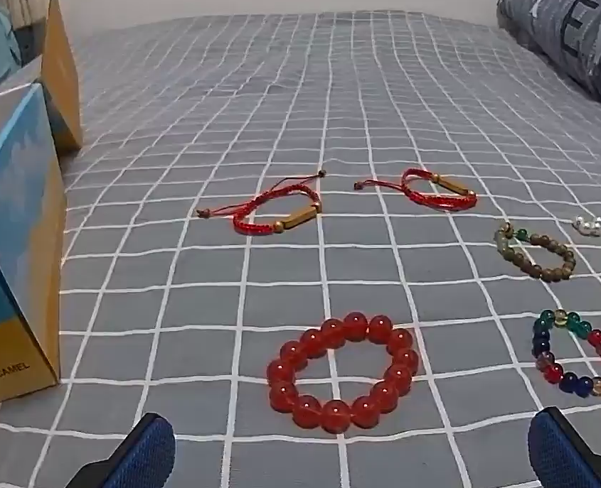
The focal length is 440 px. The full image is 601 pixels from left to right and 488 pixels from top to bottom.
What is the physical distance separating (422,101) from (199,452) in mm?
619

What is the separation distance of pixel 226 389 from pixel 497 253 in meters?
0.206

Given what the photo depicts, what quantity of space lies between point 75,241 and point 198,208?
0.349 ft

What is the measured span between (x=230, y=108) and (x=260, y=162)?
223mm

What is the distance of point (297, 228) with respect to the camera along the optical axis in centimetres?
31.5

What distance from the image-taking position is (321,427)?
18.2 centimetres

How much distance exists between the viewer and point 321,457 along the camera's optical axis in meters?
0.168

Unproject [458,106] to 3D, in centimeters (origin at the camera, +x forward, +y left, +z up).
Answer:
(63.1, -24.0, 22.2)

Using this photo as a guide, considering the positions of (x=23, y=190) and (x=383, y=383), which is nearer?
(x=383, y=383)

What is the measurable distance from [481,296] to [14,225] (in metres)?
0.278

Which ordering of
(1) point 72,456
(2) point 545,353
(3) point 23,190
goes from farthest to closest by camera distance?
(3) point 23,190
(2) point 545,353
(1) point 72,456

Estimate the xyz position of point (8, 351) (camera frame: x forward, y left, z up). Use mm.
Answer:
(187, 155, -50)

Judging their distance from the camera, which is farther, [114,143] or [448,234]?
[114,143]

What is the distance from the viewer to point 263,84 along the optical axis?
28.60 inches

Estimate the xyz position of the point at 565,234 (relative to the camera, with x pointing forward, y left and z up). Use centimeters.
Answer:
(31.1, -21.4, 1.3)

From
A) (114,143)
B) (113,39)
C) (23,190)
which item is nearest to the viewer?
(23,190)

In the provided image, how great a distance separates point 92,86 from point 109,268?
735 mm

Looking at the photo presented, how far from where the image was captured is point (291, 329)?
23.7cm

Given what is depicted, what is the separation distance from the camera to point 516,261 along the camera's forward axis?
0.277 meters

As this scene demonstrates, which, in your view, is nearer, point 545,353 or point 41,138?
point 545,353

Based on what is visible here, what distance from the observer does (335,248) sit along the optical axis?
29.6cm

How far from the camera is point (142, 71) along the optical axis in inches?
35.01

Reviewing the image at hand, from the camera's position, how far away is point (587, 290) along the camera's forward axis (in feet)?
0.834
